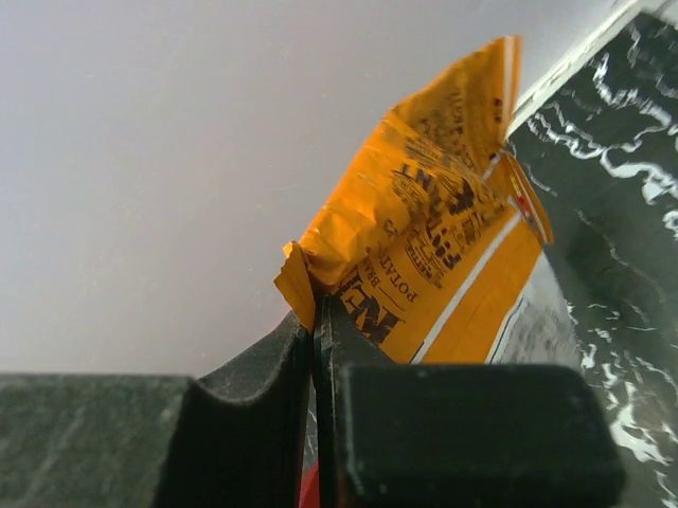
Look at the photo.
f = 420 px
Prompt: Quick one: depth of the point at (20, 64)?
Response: 28.4 centimeters

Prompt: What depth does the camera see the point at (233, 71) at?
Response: 33.2 centimeters

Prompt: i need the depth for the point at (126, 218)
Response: 40.6 centimeters

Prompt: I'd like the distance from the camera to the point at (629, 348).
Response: 32.8 centimeters

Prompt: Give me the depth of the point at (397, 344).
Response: 14.1 centimeters

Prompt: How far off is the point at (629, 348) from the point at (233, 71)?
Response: 38.6 centimeters

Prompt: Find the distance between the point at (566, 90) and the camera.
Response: 40.8 centimeters

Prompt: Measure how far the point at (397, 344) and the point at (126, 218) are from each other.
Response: 35.6 centimeters

